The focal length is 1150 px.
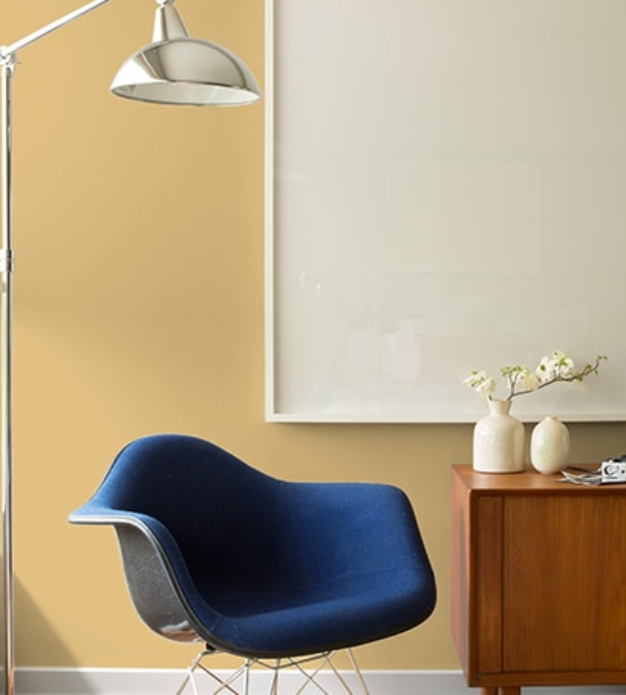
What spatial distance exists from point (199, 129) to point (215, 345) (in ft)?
2.08

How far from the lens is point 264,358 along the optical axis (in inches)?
134

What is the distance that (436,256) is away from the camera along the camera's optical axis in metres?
3.32

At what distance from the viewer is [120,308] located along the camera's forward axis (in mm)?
3405

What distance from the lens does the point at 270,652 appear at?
7.98 feet

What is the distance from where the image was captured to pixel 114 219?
11.1ft

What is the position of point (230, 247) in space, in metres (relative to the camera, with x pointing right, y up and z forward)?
(-0.24, 0.29, 3.38)

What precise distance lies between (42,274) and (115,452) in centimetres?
56

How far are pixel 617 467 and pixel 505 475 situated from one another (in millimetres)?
293

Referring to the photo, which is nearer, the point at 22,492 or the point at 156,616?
the point at 156,616

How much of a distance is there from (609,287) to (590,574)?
0.90 m

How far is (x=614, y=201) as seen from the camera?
130 inches

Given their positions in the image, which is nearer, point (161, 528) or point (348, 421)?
point (161, 528)

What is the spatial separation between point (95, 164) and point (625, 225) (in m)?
1.56

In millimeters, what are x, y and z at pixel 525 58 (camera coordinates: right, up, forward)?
(618, 839, 3294)

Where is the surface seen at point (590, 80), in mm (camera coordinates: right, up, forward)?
(806, 778, 3290)

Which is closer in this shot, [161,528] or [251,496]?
[161,528]

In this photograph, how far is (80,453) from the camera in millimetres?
3427

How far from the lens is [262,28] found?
336 cm

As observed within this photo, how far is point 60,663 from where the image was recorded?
343 centimetres

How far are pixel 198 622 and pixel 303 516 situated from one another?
625mm
